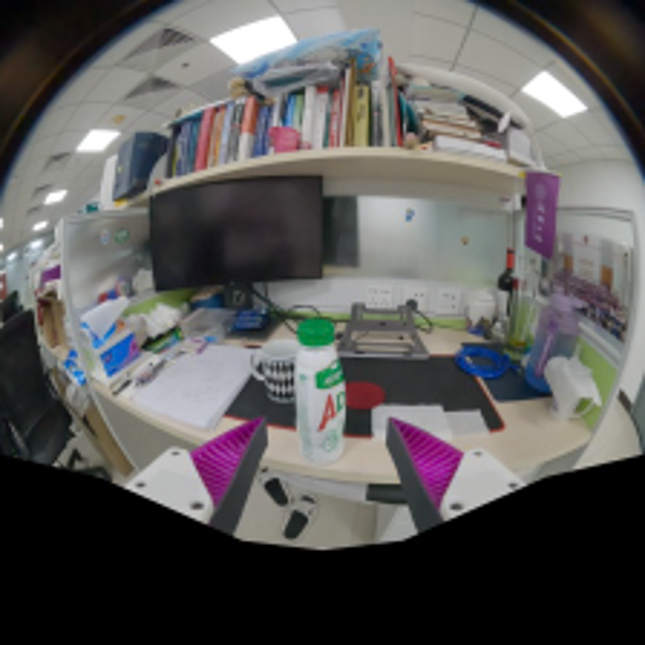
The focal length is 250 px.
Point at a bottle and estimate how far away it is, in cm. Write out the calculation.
Pixel: (318, 372)
Edge pixels: (298, 391), (344, 391)
Span in the image = 344 - 298 = 46 px
True span: about 4.9 cm
Depth = focal length * true span / span in the image = 250 * 4.9 / 46 = 26.6 cm
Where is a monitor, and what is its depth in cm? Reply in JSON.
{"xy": [263, 228], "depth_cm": 70.0}
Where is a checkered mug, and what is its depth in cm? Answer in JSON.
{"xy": [274, 364], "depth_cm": 41.2}
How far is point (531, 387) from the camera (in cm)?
38.6
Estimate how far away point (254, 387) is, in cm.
47.7
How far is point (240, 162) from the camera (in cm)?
53.4
